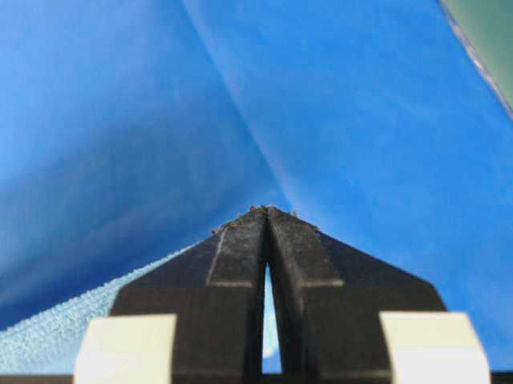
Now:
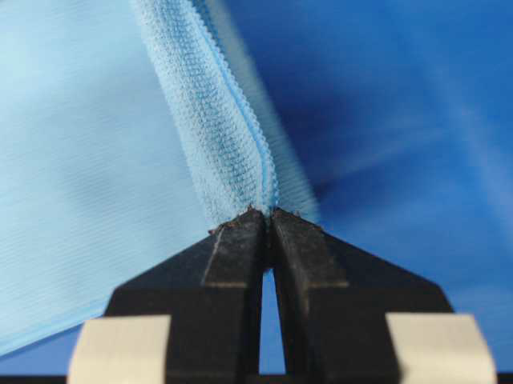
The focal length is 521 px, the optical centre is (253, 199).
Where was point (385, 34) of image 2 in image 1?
[213, 130]
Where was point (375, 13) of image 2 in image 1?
[205, 116]
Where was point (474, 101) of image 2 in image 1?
[278, 169]
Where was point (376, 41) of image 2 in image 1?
[207, 135]
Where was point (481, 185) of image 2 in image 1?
hidden
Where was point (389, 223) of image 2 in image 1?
hidden
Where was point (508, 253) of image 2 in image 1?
hidden
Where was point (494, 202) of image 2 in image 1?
hidden
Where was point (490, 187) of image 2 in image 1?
hidden
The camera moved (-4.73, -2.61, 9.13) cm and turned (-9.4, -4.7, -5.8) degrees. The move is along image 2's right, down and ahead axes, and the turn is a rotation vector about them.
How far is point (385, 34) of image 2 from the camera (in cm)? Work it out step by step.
In image 1: (213, 130)
Lens distortion: small
Corrected for the turn = (213, 130) rotated by (9.4, 4.7, 5.8) degrees = (267, 39)
Parallax in x = 267 - 385 = -118 px
Pixels from centre = 267 - 253 = 14 px
Depth = (focal length * move right - pixels from centre * move ahead) / parallax = (521 * (-4.73) - 14 * 9.13) / (-118) = (-2464.33 - 127.82) / (-118) = -2592.15 / (-118) = 22.0 cm
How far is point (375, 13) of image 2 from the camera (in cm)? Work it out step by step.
In image 1: (205, 116)
Lens distortion: small
Corrected for the turn = (205, 116) rotated by (9.4, 4.7, 5.8) degrees = (260, 23)
Parallax in x = 260 - 375 = -115 px
Pixels from centre = 260 - 253 = 7 px
Depth = (focal length * move right - pixels from centre * move ahead) / parallax = (521 * (-4.73) - 7 * 9.13) / (-115) = (-2464.33 - 63.91) / (-115) = -2528.24 / (-115) = 22.0 cm
